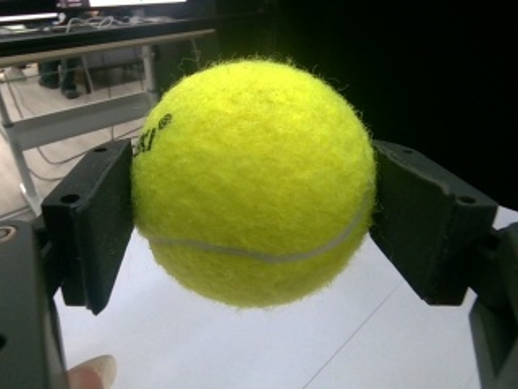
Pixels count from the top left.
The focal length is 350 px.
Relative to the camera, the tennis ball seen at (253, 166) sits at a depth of 3.3 inches.
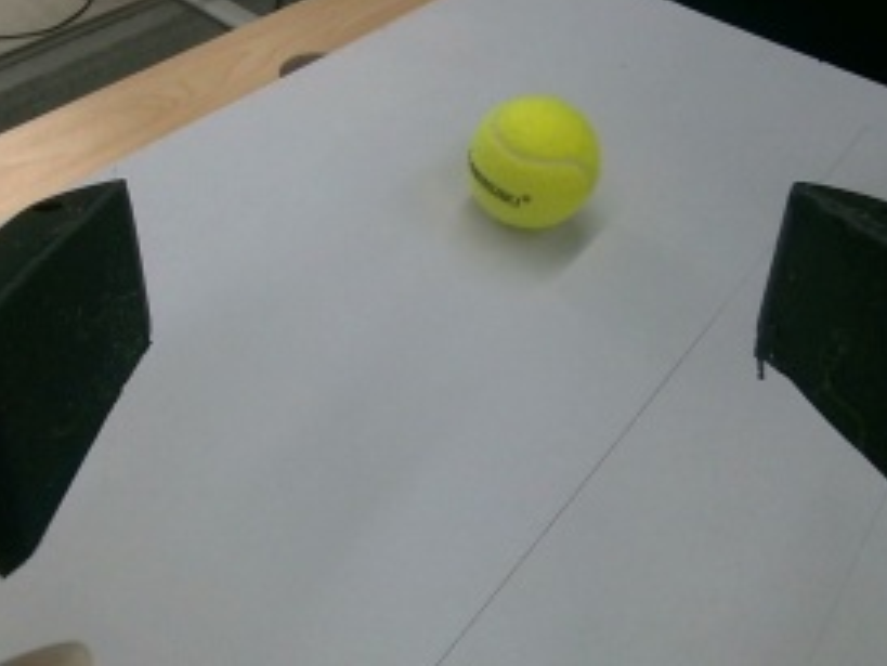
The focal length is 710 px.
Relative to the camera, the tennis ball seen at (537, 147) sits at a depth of 13.0 inches.
